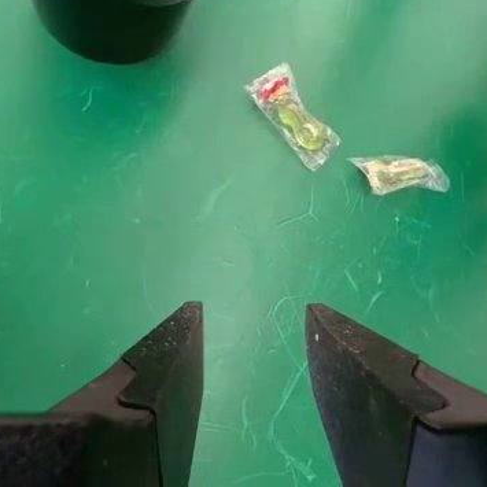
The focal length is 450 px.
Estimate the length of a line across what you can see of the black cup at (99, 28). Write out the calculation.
Physical size ≈ 8.7 cm
Endpoints: (48, 28), (177, 28)
Apparent size = 177 - 48 = 129 px
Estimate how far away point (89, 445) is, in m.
0.036
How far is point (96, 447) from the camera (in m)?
0.037
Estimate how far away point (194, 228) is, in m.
0.305
